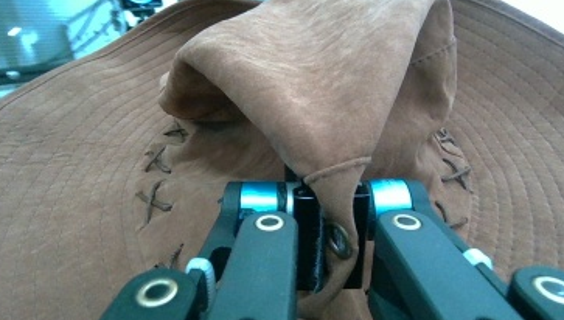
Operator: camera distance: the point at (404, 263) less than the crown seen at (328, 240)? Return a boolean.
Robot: True
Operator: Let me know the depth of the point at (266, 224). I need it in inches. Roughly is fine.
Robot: Roughly 3 in
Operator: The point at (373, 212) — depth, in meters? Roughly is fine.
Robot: Roughly 0.09 m
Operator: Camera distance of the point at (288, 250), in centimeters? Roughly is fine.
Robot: Roughly 7 cm
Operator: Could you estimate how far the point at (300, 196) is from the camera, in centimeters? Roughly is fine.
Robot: Roughly 9 cm
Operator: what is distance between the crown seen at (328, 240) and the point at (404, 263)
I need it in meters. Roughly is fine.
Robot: Roughly 0.03 m
